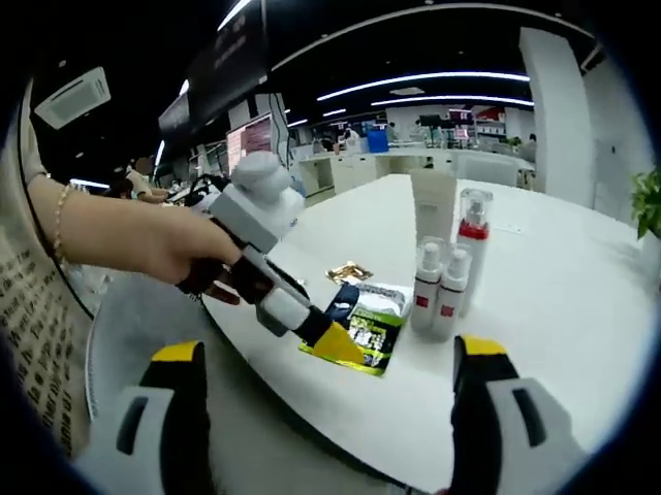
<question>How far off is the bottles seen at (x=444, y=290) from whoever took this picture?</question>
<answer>0.198 meters</answer>
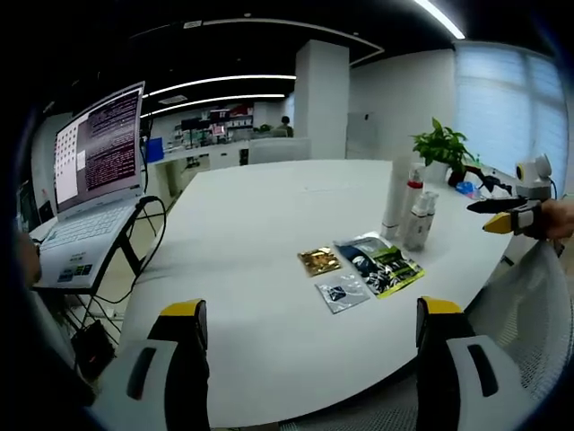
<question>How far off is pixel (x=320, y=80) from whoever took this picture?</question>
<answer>2.258 meters</answer>
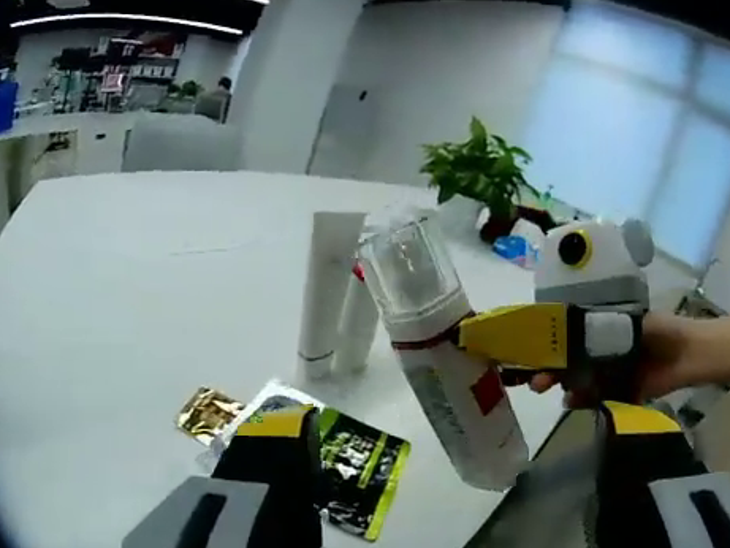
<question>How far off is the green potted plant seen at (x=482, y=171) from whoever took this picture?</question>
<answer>0.964 meters</answer>
